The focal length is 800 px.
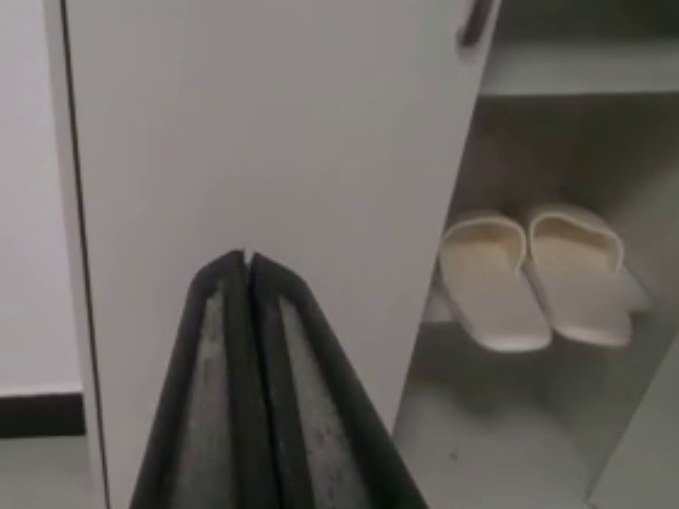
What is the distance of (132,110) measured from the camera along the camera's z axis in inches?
17.49

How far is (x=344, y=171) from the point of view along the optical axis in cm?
51.1

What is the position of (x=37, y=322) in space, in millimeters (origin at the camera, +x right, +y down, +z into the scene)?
(-340, 76, 856)

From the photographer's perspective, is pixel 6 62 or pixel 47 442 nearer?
pixel 6 62

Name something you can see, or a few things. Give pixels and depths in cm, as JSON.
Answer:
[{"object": "white slippers", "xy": [485, 286], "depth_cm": 72.1}]

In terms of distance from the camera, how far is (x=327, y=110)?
1.582 feet

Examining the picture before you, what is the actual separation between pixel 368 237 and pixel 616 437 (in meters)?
0.393

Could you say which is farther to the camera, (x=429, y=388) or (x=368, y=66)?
(x=429, y=388)

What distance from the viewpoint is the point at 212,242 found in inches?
20.22

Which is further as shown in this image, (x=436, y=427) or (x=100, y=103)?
(x=436, y=427)

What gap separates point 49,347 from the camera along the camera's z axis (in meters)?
0.881

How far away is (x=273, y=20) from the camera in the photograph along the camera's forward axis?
44.1 cm

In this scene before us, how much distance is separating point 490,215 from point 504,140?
150mm

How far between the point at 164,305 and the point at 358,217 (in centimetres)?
14.1

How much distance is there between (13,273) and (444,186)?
499mm

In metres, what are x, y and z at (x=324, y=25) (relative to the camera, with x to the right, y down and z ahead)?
(-0.010, -0.124, 0.452)

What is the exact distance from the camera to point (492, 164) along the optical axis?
879mm

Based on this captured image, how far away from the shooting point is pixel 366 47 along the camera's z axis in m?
0.467
